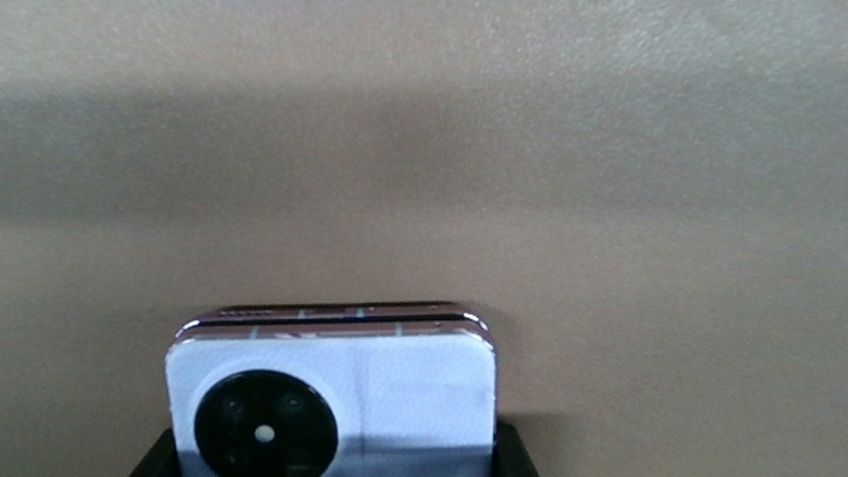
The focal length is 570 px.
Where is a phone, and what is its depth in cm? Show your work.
Location: (331, 446)
Edge pixels: (176, 443), (491, 443)
Size in the image = 491 - 176 = 315 px
Real size ~ 7.0 cm
Depth = focal length * real size / size in the image = 570 * 7.0 / 315 = 12.7 cm
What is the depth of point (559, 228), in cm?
13.1
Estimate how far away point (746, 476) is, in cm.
14.6
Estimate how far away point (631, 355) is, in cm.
13.8
